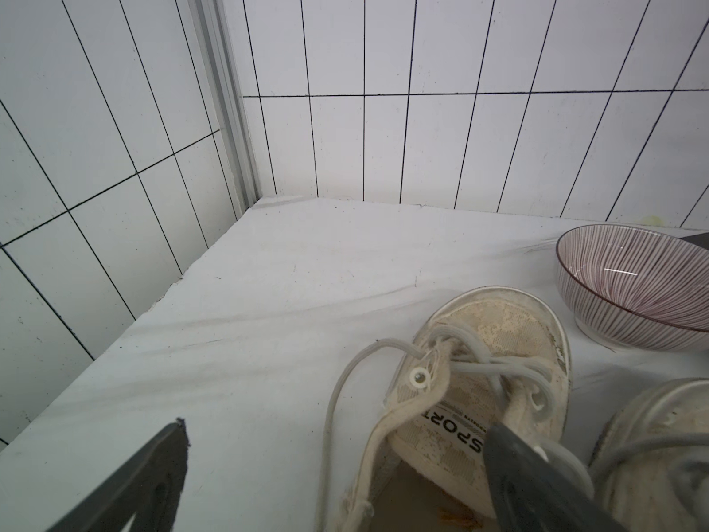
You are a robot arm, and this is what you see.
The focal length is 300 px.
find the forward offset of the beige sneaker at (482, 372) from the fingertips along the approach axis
Still 3.2 cm.
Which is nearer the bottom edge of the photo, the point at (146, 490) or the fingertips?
The point at (146, 490) is closer to the bottom edge than the fingertips.
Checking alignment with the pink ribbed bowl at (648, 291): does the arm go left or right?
The answer is right.
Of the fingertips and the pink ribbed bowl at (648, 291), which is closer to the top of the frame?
The pink ribbed bowl at (648, 291) is nearer the top of the frame than the fingertips.
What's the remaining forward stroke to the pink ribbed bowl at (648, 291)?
I'd say 14.0 cm.
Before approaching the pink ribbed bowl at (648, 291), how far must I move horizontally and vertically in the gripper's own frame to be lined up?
Shift 25.6 cm right and 3.5 cm down.
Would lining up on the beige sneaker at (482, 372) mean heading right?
Yes.
